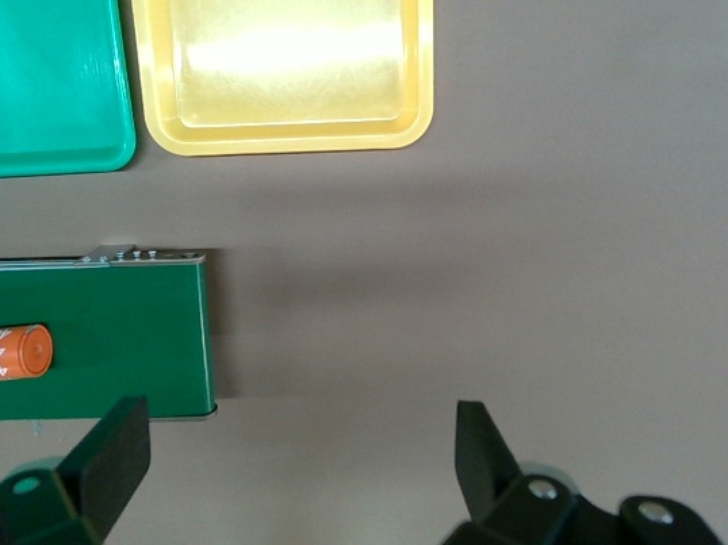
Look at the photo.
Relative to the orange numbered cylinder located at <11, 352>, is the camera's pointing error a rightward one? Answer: Yes
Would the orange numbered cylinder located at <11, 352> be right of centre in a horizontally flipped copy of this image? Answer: Yes
